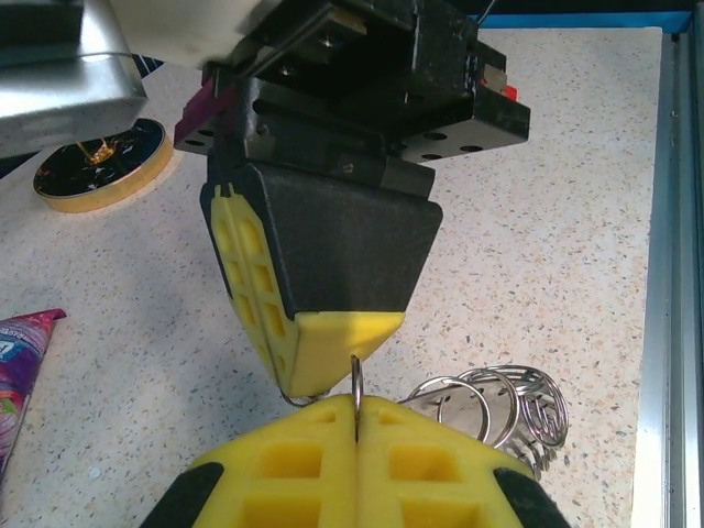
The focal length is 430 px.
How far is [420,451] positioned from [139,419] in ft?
0.88

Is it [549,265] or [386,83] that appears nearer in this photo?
[386,83]

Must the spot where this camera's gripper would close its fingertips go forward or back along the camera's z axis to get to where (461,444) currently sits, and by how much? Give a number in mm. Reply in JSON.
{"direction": "back", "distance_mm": 23}

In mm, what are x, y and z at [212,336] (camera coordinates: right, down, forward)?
(-102, 53, 314)

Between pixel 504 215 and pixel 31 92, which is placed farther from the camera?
pixel 504 215

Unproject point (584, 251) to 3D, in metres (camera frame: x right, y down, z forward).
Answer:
(0.166, -0.009, 0.304)

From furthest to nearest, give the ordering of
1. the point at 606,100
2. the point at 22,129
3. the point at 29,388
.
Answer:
the point at 606,100 > the point at 29,388 > the point at 22,129

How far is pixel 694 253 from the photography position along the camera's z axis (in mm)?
294

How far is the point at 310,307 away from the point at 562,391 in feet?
0.66

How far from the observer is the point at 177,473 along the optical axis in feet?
0.83

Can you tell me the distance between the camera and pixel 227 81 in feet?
0.37

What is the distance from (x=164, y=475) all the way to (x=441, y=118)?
0.842ft

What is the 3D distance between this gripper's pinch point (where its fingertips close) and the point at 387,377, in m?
0.18

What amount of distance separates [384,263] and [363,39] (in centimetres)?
5.5

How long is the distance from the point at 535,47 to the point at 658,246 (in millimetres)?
333

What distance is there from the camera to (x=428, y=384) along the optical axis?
0.25 m

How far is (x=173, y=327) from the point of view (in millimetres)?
327

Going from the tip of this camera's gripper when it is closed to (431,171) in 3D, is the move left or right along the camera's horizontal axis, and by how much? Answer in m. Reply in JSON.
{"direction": "right", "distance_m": 0.023}

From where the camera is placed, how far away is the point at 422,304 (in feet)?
0.98

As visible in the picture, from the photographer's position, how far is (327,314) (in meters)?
0.11

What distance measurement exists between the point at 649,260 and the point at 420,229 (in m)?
0.25

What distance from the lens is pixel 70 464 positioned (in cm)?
26.7

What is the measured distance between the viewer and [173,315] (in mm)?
336

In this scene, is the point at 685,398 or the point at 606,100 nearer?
the point at 685,398

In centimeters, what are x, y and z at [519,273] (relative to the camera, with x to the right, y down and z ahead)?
(11.9, 0.7, 30.2)

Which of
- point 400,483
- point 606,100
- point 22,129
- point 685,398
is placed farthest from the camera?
point 606,100

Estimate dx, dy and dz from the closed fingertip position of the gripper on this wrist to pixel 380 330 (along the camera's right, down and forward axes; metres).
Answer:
(0.006, -0.016, 0.025)
